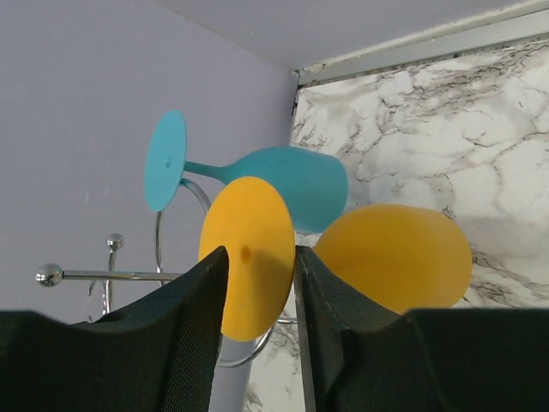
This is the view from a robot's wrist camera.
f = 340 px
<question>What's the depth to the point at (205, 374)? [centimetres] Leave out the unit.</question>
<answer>10.0</answer>
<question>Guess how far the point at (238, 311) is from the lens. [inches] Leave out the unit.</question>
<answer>5.9</answer>
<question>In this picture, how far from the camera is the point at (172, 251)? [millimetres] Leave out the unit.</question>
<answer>465</answer>
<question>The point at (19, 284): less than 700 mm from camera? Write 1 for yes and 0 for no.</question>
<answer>1</answer>
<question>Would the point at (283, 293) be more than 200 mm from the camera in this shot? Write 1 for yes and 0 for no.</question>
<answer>0</answer>
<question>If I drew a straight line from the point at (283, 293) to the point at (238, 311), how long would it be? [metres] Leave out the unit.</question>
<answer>0.029</answer>
